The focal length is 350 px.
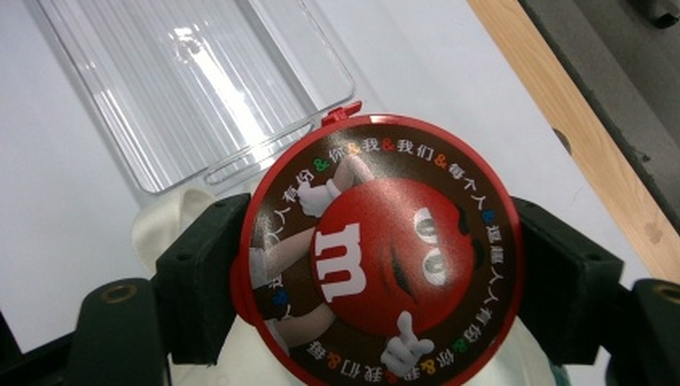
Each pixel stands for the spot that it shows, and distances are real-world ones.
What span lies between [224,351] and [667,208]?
5.103 ft

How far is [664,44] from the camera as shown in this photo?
138.9 cm

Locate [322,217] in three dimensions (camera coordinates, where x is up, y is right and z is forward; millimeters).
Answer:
(-5, -4, 76)

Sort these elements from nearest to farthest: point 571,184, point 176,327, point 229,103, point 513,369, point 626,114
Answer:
1. point 176,327
2. point 513,369
3. point 229,103
4. point 571,184
5. point 626,114

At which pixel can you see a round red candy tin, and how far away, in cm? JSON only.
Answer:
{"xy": [378, 254], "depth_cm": 7.5}

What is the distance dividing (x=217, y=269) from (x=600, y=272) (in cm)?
7.4

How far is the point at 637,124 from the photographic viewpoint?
1.263 m

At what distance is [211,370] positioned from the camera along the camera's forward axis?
236 mm

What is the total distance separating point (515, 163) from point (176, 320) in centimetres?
36.3

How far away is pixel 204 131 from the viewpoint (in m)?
0.293

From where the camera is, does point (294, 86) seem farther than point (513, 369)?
Yes

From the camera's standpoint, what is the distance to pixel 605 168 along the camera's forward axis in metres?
0.410

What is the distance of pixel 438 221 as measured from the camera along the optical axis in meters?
0.077

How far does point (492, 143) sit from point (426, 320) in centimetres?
32.1

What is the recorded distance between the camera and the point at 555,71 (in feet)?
1.395

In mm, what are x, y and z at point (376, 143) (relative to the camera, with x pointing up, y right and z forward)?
(11, 8, 77)

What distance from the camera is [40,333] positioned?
9.41 inches

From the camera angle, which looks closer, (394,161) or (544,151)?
(394,161)
